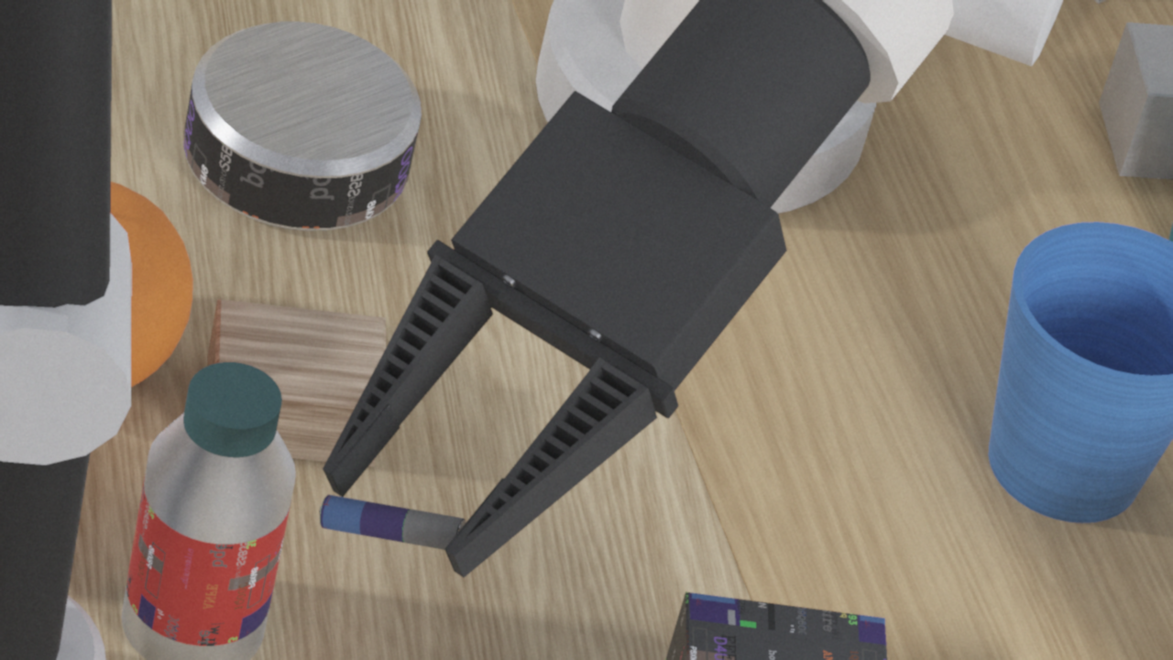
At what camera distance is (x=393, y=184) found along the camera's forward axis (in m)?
1.650

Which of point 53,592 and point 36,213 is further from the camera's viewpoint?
point 53,592

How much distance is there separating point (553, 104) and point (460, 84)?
43 millimetres

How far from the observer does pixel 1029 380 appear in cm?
157.0

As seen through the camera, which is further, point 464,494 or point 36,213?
point 464,494

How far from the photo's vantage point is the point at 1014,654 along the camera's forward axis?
5.105 ft

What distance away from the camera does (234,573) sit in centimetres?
144.9

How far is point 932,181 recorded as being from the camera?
1.731 metres

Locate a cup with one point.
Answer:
(1068, 403)

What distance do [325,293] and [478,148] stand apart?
0.106 metres

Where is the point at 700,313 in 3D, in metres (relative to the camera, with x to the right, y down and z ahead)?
(0.035, -0.005, 1.370)

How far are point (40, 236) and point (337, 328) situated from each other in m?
0.299

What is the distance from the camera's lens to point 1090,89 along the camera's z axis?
179.0 cm

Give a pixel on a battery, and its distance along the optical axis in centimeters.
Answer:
(389, 522), 136.1 centimeters

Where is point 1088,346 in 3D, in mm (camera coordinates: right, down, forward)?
(182, 6, 1628)

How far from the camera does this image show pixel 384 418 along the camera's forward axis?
4.517 feet

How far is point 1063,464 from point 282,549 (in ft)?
0.914

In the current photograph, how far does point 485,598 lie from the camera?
1530 millimetres
